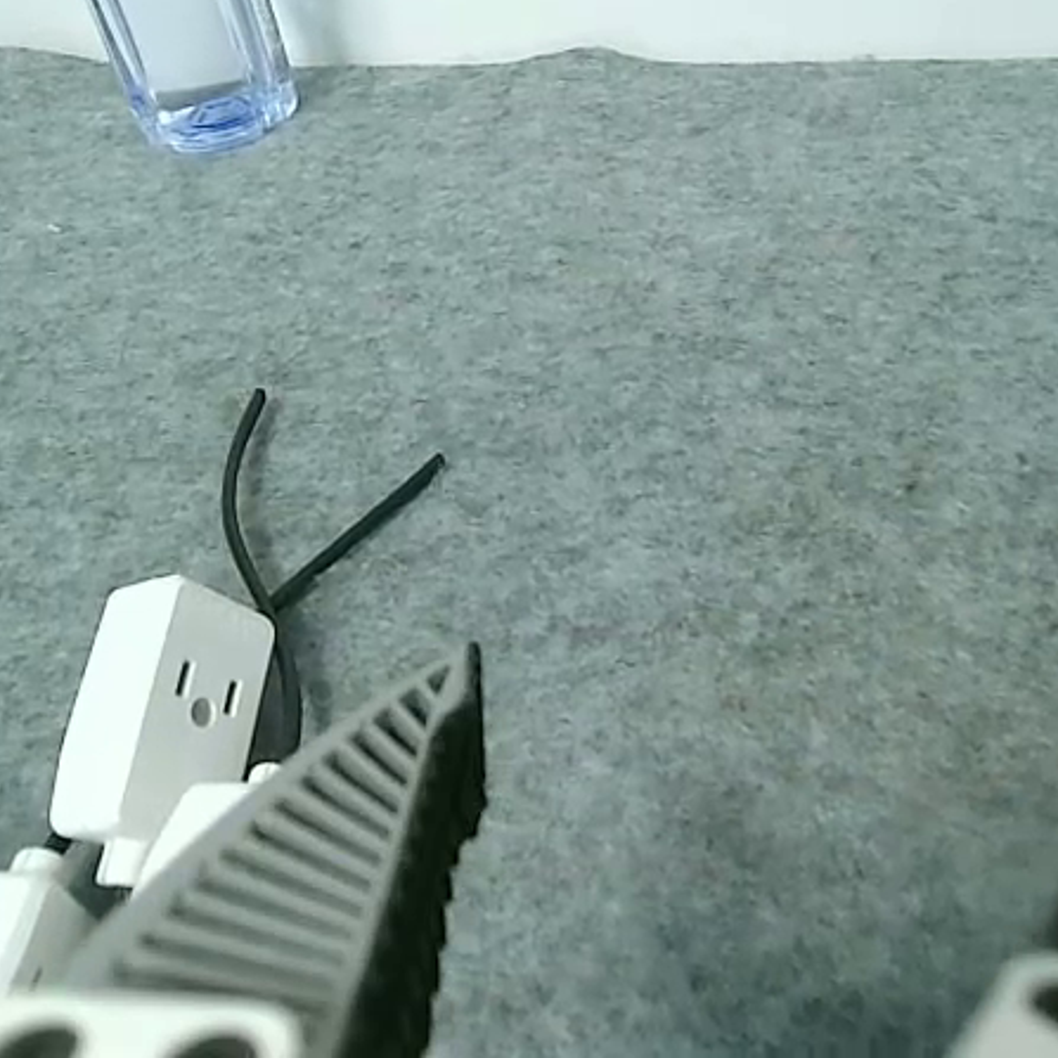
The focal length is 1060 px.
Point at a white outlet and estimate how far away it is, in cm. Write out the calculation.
Pixel: (166, 701)
Edge pixels: (118, 883), (202, 587)
Size in the image = sqrt((202 - 118)^2 + (883 - 587)^2) = 308 px
Physical size: about 5.7 cm
Distance = focal length * physical size / size in the image = 1060 * 5.7 / 308 = 19.6 cm
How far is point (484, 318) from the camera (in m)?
0.325
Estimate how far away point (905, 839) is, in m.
0.207
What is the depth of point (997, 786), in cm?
21.3
